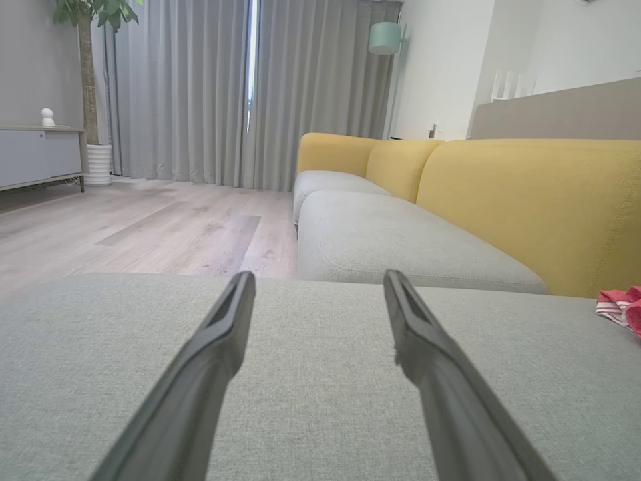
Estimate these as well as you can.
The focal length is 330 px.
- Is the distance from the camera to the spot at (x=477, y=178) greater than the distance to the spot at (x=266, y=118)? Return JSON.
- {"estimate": false}
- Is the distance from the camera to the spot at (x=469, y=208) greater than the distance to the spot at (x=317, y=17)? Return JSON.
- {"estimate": false}
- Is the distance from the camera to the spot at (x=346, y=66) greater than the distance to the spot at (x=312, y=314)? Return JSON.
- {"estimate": true}
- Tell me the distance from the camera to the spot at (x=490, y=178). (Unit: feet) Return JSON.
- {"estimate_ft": 3.6}
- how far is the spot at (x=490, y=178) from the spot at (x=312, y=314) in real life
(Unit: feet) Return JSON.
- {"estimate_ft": 3.2}
